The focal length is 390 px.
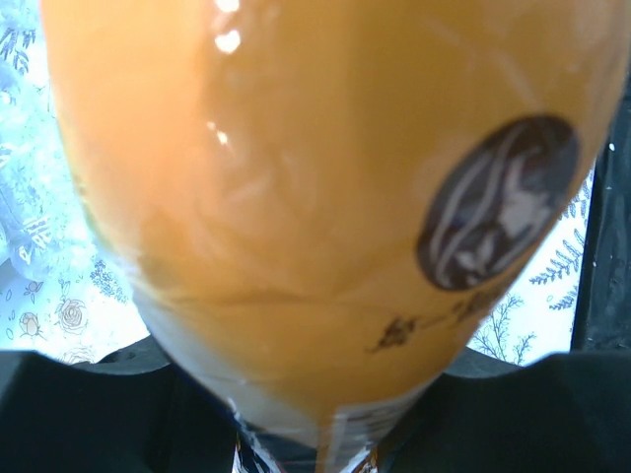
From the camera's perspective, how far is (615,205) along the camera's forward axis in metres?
0.24

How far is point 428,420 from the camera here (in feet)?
0.21

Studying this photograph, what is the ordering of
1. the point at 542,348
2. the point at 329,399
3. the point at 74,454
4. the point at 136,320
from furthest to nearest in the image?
1. the point at 136,320
2. the point at 542,348
3. the point at 329,399
4. the point at 74,454

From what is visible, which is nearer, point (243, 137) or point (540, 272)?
point (243, 137)

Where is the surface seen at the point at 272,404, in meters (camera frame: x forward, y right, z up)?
(0.064, -0.006, -0.027)

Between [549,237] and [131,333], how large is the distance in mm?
297

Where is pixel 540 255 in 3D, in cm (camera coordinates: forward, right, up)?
(24.4, 14.8, -1.0)

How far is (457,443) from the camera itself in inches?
2.19

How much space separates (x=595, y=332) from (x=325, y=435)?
24.5 cm

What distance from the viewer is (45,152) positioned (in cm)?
31.1

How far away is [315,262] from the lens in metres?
0.05

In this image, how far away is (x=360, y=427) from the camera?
0.227 ft

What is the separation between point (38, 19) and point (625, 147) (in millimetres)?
453

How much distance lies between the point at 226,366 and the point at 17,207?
34.0 cm

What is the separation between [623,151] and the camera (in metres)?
0.24

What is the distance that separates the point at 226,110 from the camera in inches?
1.65

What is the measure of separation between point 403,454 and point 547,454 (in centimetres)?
4.1

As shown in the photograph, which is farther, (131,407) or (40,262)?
(40,262)

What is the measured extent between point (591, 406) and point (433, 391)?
2.9 cm

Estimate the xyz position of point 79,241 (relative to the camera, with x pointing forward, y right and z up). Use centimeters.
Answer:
(30.0, -17.9, -0.1)

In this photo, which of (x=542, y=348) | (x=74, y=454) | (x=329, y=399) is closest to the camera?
(x=74, y=454)

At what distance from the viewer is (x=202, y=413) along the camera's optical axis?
0.08 m

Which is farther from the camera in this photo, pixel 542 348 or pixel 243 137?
pixel 542 348
